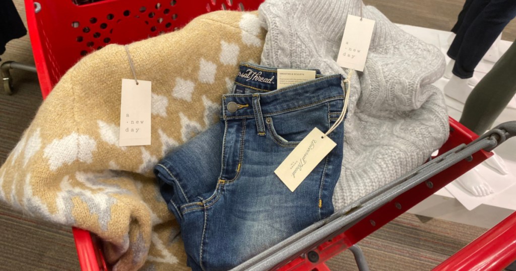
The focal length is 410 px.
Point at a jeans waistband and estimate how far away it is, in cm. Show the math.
Pixel: (282, 98)
Edges: (222, 110), (346, 89)
Size in the image = √((346 − 222)² + (110 − 89)²) = 126 px
Physical size ≈ 17.1 cm
Depth = focal length × physical size / size in the image = 410 × 17.1 / 126 = 55.6 cm
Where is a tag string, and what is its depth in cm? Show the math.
Pixel: (345, 105)
Edges: (323, 138), (353, 69)
Size in the image = √((353 − 323)² + (138 − 69)²) = 75 px
Physical size ≈ 10.0 cm
Depth = focal length × physical size / size in the image = 410 × 10.0 / 75 = 54.7 cm
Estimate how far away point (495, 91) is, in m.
0.78
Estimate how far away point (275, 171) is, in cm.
54.5
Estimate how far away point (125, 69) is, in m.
0.50
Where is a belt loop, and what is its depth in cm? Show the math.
Pixel: (258, 115)
Edges: (254, 93), (262, 135)
Size in the image = √((262 − 254)² + (135 − 93)²) = 43 px
Physical size ≈ 5.8 cm
Depth = focal length × physical size / size in the image = 410 × 5.8 / 43 = 55.3 cm
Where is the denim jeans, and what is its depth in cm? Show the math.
Pixel: (245, 168)
Edges: (188, 265), (327, 76)
Size in the image = √((327 − 188)² + (265 − 76)²) = 235 px
Physical size ≈ 31.1 cm
Depth = focal length × physical size / size in the image = 410 × 31.1 / 235 = 54.3 cm
